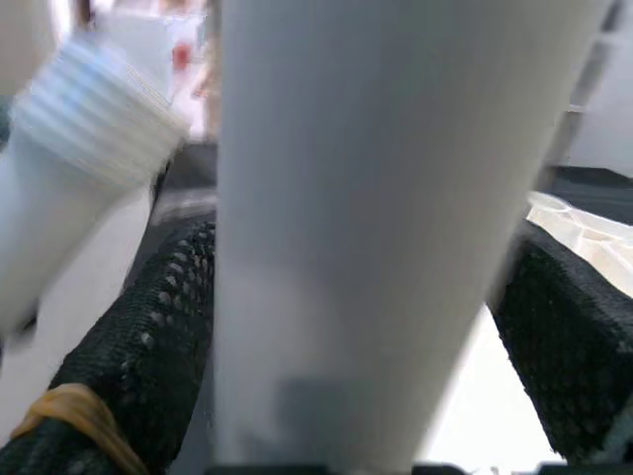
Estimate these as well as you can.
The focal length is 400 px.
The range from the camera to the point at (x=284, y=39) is 0.05m.
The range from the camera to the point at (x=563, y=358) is 0.07m.
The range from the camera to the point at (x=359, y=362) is 0.06m.
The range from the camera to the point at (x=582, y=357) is 0.06m.
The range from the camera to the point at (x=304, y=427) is 0.07m.
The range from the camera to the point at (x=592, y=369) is 0.06m.
